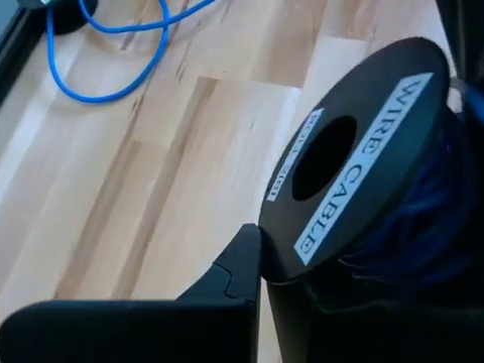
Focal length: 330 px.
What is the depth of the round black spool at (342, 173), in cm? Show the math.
Physical size: about 6.7 cm
Edges: (269, 281), (432, 43)
Size in the image = sqrt((432 - 269)^2 + (281 - 43)^2) = 288 px
Depth = focal length * physical size / size in the image = 330 * 6.7 / 288 = 7.7 cm
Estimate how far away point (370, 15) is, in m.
0.269
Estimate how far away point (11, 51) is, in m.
0.317
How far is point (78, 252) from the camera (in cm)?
24.3
